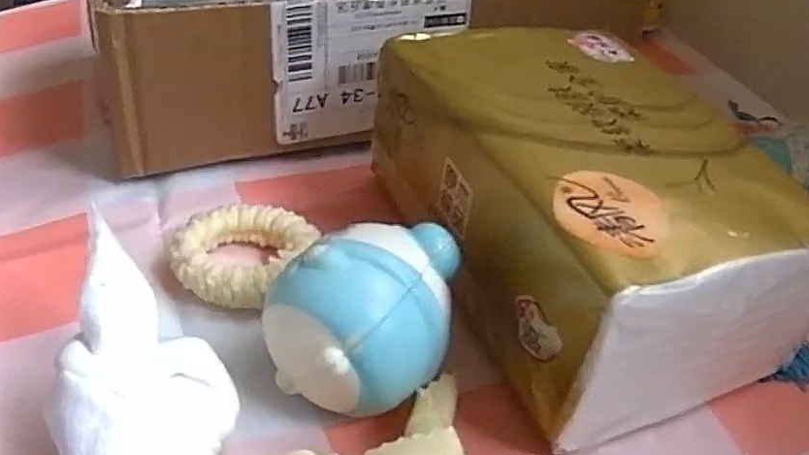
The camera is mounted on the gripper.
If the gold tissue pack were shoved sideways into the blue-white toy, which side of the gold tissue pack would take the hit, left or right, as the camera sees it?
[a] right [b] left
b
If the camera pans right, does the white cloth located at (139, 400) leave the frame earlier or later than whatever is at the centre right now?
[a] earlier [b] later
a
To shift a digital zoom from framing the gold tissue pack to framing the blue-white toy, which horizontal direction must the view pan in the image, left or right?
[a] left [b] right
a
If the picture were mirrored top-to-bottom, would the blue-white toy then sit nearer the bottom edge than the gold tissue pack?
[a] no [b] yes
a
